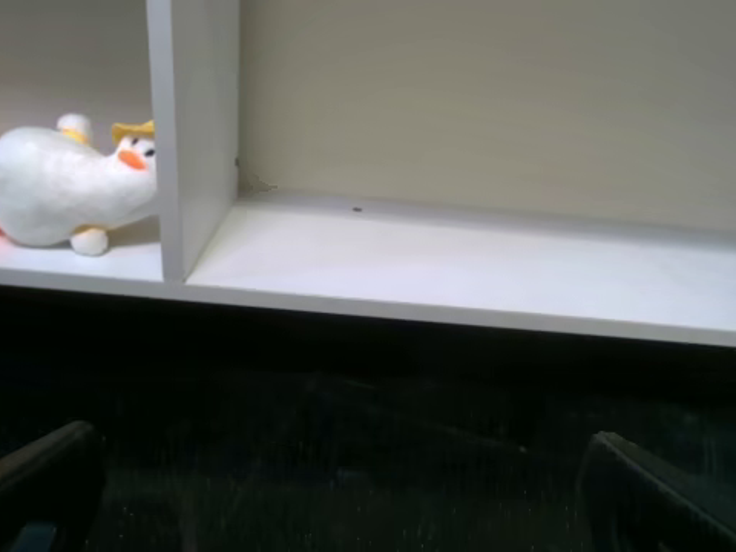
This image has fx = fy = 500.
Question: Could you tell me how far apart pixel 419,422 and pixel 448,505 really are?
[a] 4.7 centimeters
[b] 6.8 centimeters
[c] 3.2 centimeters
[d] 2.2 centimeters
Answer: b

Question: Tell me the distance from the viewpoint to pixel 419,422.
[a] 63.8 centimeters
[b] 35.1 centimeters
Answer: b

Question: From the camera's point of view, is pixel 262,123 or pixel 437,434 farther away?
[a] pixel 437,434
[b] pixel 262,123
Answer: b

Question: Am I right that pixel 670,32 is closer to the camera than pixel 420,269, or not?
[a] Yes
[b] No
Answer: b

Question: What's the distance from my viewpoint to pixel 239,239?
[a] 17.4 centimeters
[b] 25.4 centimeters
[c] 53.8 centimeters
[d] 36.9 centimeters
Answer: d

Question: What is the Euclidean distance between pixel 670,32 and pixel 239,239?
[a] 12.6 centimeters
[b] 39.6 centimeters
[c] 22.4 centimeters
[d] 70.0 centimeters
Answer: b

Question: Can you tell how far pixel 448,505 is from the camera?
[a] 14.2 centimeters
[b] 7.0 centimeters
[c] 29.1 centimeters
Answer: c

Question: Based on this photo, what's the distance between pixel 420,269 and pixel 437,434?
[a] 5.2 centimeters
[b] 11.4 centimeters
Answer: b

